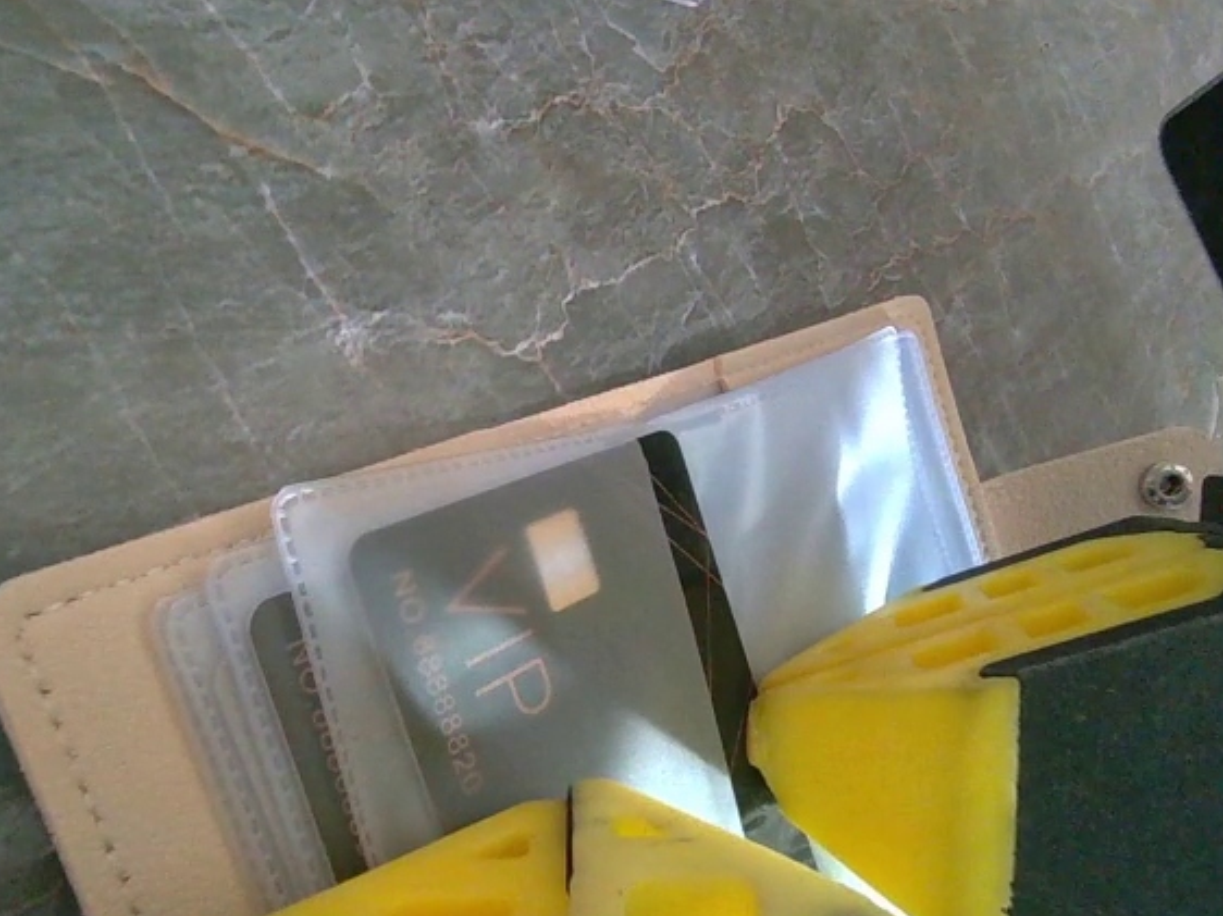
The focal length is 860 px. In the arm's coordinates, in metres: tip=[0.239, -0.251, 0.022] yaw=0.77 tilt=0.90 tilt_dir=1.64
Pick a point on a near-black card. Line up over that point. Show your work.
Near-black card: at (551, 655)
Where the gripper would land: (508, 816)
Gap right in the image: about 0.000 m
Gap up in the image: about 0.019 m
Image right, in the arm's axes = (cos(yaw), sin(yaw)) = (cos(0.77), sin(0.77)) = (0.718, 0.696)
Image up, in the arm's axes = (-sin(yaw), cos(yaw)) = (-0.696, 0.718)
Move = gap right * image right + gap up * image up = 0.000 * (0.718, 0.696) + 0.019 * (-0.696, 0.718) = (-0.013, 0.014) m
Goal = tip + move = (0.239, -0.251) + (-0.013, 0.014) = (0.226, -0.237) m
Distance to move = sqrt((-0.013)^2 + 0.014^2) = 0.019 m
Lined up before the move (within 0.02 m)? 0.019 < 0.02, so yes
